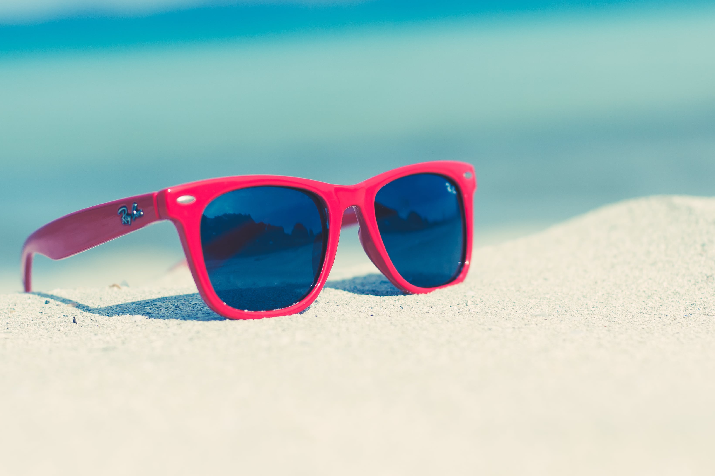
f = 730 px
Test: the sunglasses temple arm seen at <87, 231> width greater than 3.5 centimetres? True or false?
False.
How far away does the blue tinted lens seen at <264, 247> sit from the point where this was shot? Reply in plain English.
Maybe 32.3 centimetres.
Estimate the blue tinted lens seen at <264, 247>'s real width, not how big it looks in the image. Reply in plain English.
Maybe 5.8 centimetres.
